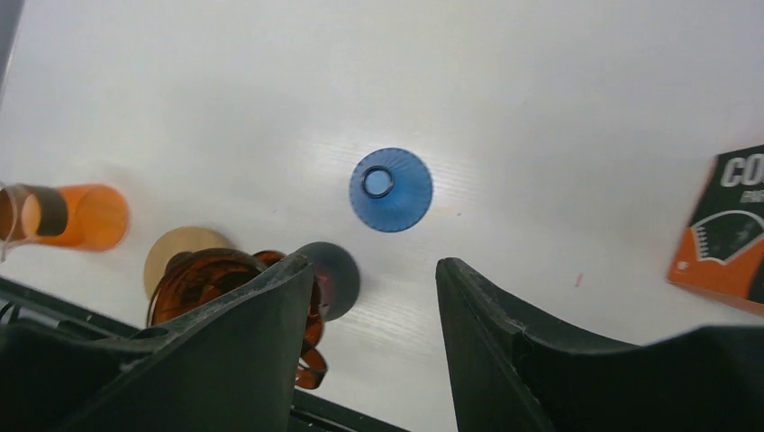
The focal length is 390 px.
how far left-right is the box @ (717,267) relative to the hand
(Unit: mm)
Right 287 millimeters
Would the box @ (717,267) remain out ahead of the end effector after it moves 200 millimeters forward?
No
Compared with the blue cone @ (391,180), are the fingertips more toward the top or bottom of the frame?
Bottom
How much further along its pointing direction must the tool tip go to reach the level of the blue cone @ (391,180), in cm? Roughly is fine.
18 centimeters
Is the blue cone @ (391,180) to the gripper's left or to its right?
Right
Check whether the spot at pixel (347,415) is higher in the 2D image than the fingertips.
No
